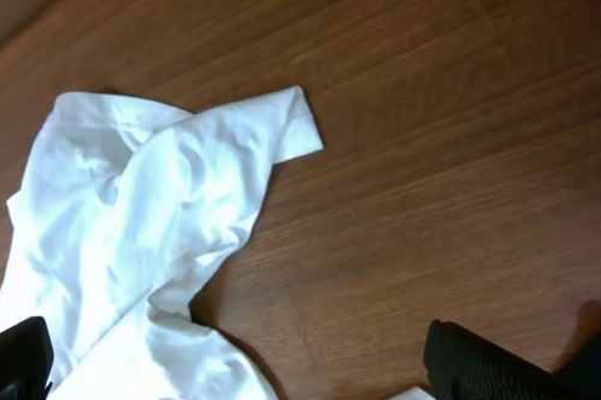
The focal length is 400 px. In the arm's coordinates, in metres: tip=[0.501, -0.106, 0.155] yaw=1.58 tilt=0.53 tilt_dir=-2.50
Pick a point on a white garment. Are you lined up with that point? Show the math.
White garment: at (135, 205)
Spot straight below the gripper: (332, 247)
Offset right in the image ≈ -0.150 m
Offset up in the image ≈ 0.024 m
Image right, in the arm's axes = (cos(yaw), sin(yaw)) = (cos(1.58), sin(1.58)) = (-0.009, 1.000)
Image up, in the arm's axes = (-sin(yaw), cos(yaw)) = (-1.000, -0.009)
Move = offset right × image right + offset up × image up = -0.150 × (-0.009, 1.000) + 0.024 × (-1.000, -0.009) = (-0.023, -0.150) m
Target = tip + move = (0.501, -0.106) + (-0.023, -0.150) = (0.478, -0.256) m
Length of the move = √((-0.023)² + (-0.150)²) = 0.152 m
Lined up (within 0.02 m)? 0.152 ≥ 0.02, so no
